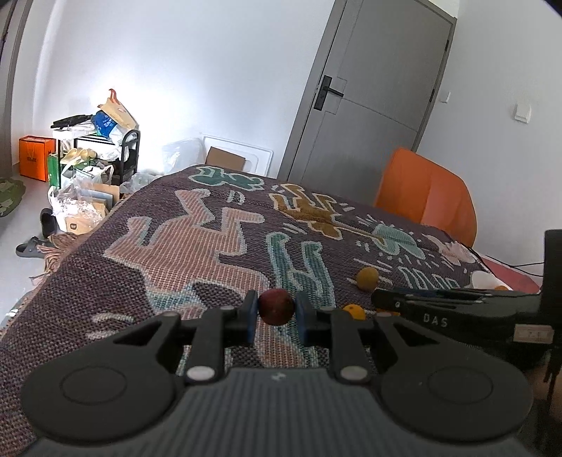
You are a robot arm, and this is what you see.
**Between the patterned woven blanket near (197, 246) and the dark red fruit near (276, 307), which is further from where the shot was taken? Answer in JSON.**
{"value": "patterned woven blanket"}

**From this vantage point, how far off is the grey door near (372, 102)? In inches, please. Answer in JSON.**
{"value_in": 58.2}

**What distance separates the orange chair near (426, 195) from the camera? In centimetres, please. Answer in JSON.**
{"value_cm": 81.2}

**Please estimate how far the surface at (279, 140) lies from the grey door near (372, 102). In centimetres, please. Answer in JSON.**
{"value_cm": 67.6}

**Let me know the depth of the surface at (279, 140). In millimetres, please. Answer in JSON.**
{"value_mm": 1612}

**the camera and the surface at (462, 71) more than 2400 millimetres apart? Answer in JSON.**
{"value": false}

